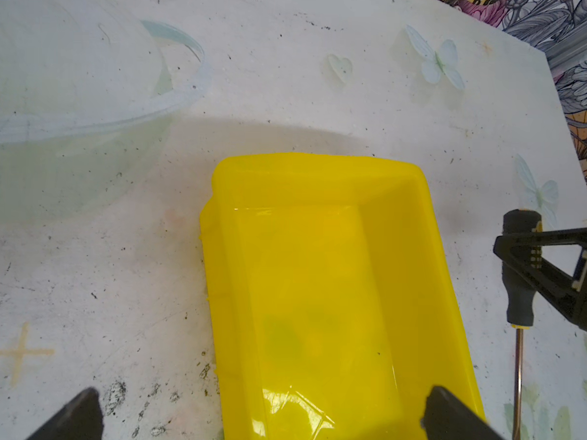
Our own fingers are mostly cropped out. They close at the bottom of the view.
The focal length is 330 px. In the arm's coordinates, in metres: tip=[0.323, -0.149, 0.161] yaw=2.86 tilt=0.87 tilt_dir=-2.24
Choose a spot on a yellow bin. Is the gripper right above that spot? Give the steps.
Yellow bin: pixel (337, 326)
Spot straight below the gripper: (173, 372)
Gap right in the picture ≈ 0.134 m
Gap up in the picture ≈ 0.028 m
Picture right, in the arm's axes = (cos(yaw), sin(yaw)) = (cos(2.86), sin(2.86)) = (-0.961, 0.278)
Picture up, in the arm's axes = (-sin(yaw), cos(yaw)) = (-0.278, -0.961)
Move = gap right × picture right + gap up × picture up = 0.134 × (-0.961, 0.278) + 0.028 × (-0.278, -0.961) = (-0.137, 0.010) m
Target = tip + move = (0.323, -0.149) + (-0.137, 0.010) = (0.186, -0.139) m
Length of the move = √((-0.137)² + 0.010²) = 0.137 m
Lined up (within 0.02 m)? 0.137 ≥ 0.02, so no
